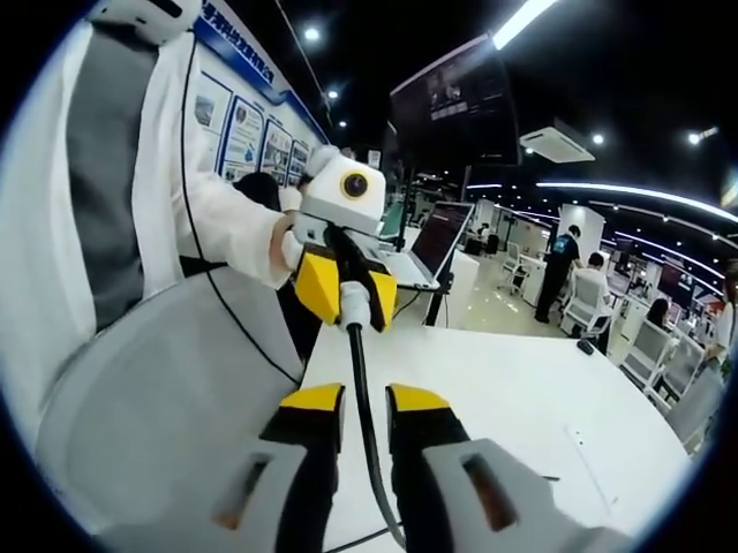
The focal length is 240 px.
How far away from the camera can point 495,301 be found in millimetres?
3535

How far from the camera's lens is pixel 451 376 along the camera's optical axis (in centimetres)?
51.4

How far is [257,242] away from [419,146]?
29.42 inches

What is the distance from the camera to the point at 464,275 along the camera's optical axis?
206.1cm

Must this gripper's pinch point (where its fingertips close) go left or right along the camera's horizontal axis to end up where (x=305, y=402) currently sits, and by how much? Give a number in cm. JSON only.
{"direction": "left", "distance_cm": 2.9}

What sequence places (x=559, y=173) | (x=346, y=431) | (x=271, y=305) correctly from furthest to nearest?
(x=559, y=173) > (x=271, y=305) > (x=346, y=431)

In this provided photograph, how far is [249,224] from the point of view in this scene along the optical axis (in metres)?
0.273

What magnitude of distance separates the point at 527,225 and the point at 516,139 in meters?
5.794

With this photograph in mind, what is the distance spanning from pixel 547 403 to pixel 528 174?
220.26 inches

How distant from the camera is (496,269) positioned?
480.4cm

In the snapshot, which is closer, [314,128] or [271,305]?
[271,305]

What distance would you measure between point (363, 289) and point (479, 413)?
0.432 metres

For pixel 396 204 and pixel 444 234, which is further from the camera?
pixel 396 204

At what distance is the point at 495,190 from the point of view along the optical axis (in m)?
4.852

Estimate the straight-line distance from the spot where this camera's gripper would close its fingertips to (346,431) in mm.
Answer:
279

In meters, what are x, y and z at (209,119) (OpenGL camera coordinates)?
(-1.284, 1.292, -1.341)

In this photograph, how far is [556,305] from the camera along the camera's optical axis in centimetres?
302.2

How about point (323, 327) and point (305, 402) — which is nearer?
point (305, 402)

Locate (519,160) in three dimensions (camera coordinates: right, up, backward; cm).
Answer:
(34.2, 26.5, -42.3)

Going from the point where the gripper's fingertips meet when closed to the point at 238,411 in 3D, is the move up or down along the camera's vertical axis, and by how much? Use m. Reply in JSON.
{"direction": "down", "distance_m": 0.125}

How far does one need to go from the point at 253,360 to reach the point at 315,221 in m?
0.246

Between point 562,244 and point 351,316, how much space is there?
376.5cm

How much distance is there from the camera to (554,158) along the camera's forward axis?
8.291ft

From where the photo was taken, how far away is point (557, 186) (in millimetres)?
3836

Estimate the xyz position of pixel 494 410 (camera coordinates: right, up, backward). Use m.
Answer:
(0.265, -0.278, -0.405)

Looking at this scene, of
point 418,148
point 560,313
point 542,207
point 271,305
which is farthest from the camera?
point 542,207

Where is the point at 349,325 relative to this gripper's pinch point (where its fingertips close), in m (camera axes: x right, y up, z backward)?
(-0.013, 0.037, -0.002)
